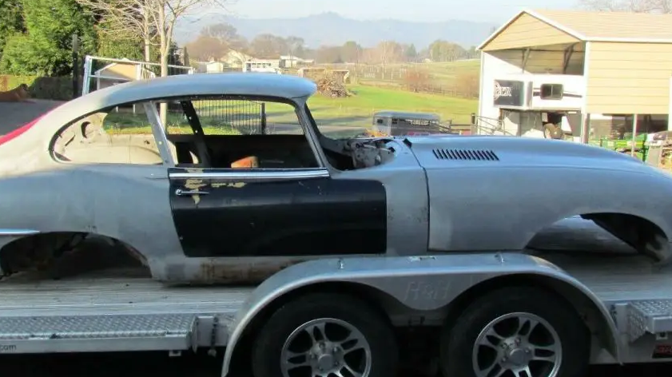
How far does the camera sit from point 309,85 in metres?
4.27

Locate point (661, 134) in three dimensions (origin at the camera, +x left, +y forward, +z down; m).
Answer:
(-8.95, 18.79, -1.49)

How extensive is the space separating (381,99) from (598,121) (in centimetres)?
1836

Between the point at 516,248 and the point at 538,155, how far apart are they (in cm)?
68

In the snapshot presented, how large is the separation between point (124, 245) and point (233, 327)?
1.19 metres

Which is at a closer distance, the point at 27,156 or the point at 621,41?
the point at 27,156

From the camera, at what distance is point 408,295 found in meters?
3.25

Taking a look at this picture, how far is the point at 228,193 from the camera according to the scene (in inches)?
144

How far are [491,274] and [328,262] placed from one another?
2.59ft

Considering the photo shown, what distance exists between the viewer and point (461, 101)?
4558 centimetres

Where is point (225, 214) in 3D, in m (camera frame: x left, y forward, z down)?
(0.60, 3.64, 0.14)

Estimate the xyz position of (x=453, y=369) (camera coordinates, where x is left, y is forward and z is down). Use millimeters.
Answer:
(-567, 3297, 875)

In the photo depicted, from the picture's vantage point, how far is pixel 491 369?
334 centimetres

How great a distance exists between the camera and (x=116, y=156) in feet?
13.2

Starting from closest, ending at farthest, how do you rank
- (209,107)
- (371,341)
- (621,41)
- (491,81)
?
(371,341), (209,107), (621,41), (491,81)

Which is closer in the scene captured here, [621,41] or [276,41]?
[621,41]

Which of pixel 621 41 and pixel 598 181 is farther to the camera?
pixel 621 41

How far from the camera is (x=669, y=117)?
19.7 meters

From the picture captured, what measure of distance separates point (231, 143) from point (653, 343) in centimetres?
310

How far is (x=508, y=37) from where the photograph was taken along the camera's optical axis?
26.9 meters

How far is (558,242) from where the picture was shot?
15.4ft

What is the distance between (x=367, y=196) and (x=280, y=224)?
19.6 inches

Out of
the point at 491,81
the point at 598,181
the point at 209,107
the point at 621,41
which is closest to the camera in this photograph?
the point at 598,181
